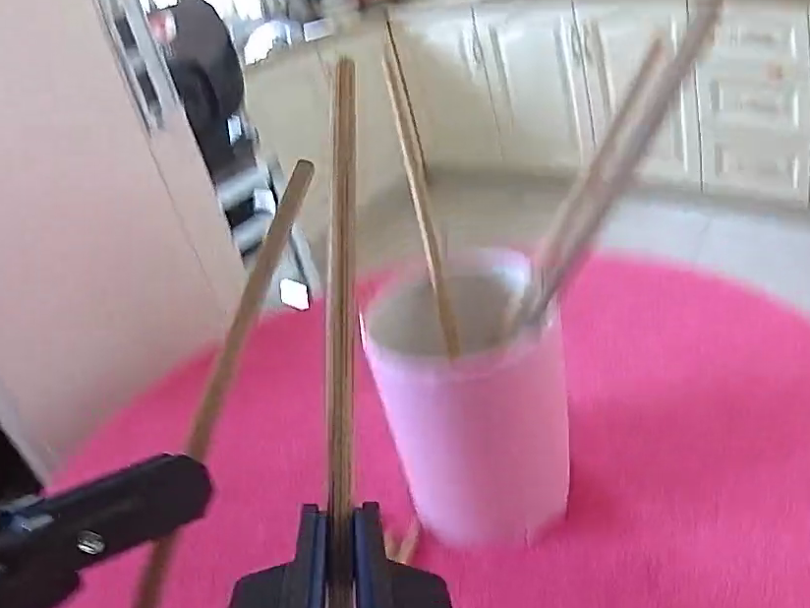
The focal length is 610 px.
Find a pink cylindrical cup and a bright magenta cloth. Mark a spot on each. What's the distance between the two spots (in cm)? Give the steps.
Pink cylindrical cup: pixel (480, 426), depth ≈ 21.5 cm
Bright magenta cloth: pixel (769, 537), depth ≈ 21.1 cm
Difference across the image ≈ 14.8 cm
Depth difference = 21.5 − 21.1 = 0.4 cm
Distance = √(difference across the image² + depth difference²) = √(14.8² + 0.4²) = 14.8 cm
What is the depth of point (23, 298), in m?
0.456
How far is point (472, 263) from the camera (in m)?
0.255
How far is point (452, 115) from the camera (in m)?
2.260
